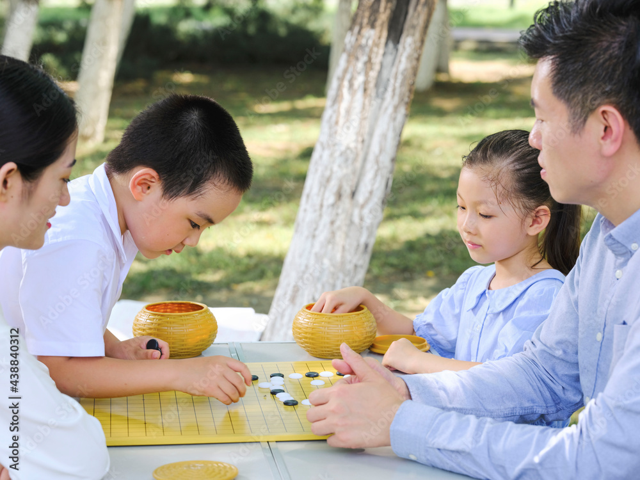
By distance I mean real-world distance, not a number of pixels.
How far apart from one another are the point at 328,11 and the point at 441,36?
844 centimetres

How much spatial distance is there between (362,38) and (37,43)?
14610 mm

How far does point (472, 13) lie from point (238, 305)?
91.4ft

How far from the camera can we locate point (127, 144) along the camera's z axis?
2031 millimetres

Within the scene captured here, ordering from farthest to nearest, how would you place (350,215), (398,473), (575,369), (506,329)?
1. (350,215)
2. (506,329)
3. (575,369)
4. (398,473)

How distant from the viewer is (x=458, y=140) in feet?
37.1

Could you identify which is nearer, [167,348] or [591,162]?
[591,162]

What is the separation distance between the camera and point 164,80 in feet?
54.3

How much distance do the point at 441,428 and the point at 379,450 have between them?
0.50 feet

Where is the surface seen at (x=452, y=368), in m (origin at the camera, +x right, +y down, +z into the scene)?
(0.37, 0.37, 1.92)

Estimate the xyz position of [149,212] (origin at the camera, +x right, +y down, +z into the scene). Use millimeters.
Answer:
(-497, -79, 1978)

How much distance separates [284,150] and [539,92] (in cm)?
930

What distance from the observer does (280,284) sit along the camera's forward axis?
4.02 m

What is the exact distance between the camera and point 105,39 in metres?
9.56

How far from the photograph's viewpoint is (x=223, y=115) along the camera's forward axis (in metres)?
2.10

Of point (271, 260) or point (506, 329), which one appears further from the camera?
point (271, 260)

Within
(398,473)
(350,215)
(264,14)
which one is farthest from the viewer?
(264,14)

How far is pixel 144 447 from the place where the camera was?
58.9 inches

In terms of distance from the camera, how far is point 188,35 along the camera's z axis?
59.8 ft

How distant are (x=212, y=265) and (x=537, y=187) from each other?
4.79 m

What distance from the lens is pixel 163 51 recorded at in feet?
58.6

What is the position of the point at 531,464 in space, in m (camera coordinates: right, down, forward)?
(0.43, 0.45, 1.37)

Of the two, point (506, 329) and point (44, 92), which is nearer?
point (44, 92)
